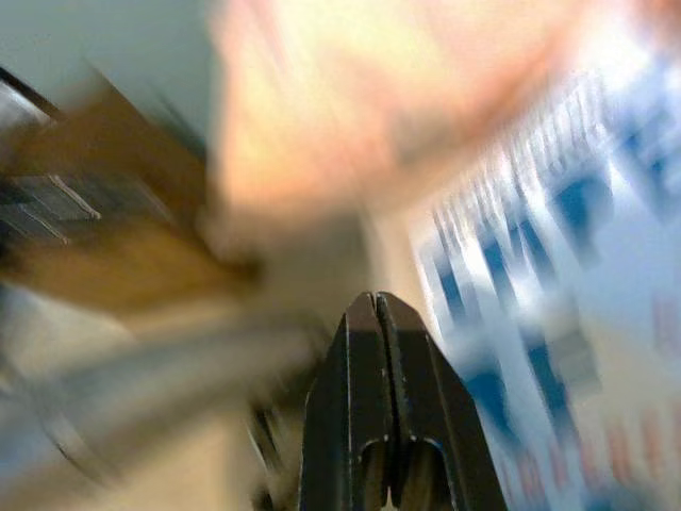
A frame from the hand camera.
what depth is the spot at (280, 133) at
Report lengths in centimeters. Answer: 24.7 centimetres
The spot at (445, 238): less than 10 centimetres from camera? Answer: no
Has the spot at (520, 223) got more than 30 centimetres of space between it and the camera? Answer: no
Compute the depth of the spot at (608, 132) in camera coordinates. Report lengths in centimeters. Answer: 16.7 centimetres
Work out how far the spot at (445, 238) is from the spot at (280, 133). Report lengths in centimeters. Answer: 10.9 centimetres
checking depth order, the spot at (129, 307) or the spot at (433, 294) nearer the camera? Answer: the spot at (433, 294)
